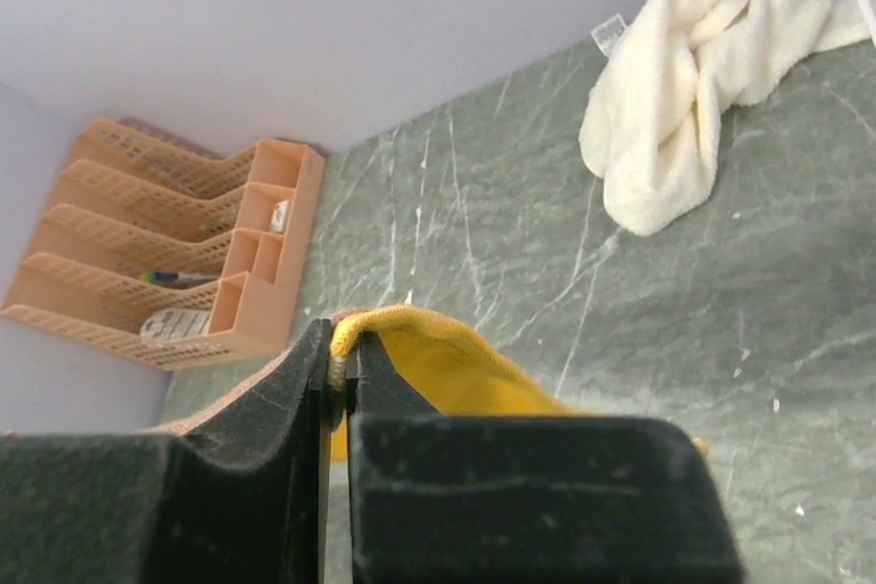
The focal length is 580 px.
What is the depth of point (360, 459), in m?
0.033
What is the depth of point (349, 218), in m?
0.813
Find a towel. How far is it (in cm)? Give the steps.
Location: (712, 45)
Opposite edges: (647, 1), (749, 104)
Apparent size = √((749 - 647)² + (104 - 1)²) = 145 px
Physical size ≈ 12.3 cm
Distance from the camera = focal length × physical size / apparent size = 580 × 12.3 / 145 = 49.2 cm
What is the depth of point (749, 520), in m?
0.375
